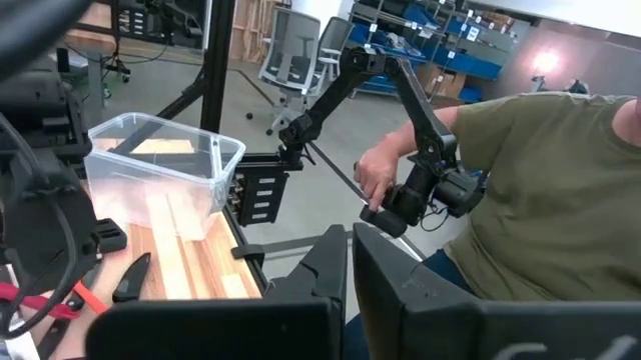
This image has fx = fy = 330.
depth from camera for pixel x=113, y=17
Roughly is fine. approximately 1733 millimetres
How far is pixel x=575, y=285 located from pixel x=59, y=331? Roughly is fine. approximately 778 millimetres
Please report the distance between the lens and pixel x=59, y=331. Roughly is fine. approximately 408 millimetres
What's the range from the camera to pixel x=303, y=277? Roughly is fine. approximately 69 millimetres
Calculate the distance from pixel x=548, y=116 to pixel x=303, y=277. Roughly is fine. approximately 704 millimetres
